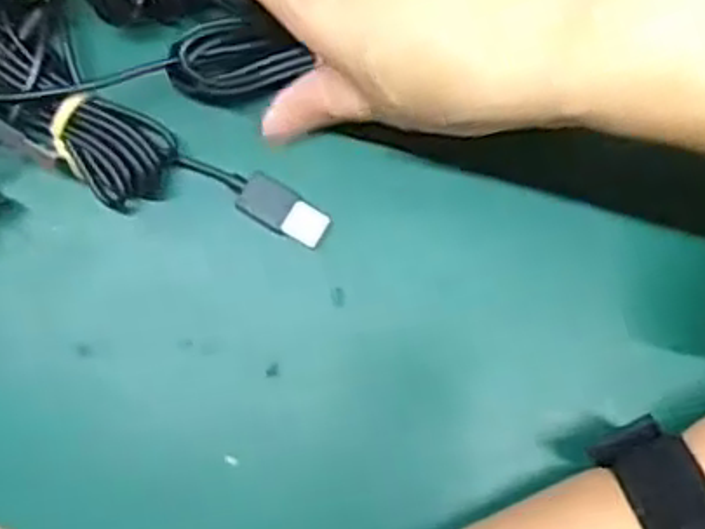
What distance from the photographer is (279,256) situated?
0.35 meters

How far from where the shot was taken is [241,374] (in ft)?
1.14

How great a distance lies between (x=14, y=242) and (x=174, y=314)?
0.212 feet

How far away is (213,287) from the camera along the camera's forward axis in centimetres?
35.3

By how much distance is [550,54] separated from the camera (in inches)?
10.31

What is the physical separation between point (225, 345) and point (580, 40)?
0.16 meters

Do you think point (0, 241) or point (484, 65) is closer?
point (484, 65)

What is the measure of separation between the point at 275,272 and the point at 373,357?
0.04 m

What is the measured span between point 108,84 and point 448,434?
16.5 cm

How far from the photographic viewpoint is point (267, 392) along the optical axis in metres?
0.34

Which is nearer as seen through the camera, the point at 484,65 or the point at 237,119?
the point at 484,65

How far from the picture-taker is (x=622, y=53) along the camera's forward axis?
0.839ft

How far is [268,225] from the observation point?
34.9 cm

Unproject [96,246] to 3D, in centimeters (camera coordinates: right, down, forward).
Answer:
(-9.1, -0.7, 35.9)

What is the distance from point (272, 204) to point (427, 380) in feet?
0.26

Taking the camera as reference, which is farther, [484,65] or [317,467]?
[317,467]

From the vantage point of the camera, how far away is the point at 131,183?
0.35 m

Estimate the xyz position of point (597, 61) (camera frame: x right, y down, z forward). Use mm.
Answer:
(59, -49, 258)

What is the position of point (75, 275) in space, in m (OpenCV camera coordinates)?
(-0.099, 0.004, 0.361)

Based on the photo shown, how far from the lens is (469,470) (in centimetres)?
34.8

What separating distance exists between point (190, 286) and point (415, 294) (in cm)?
7.7
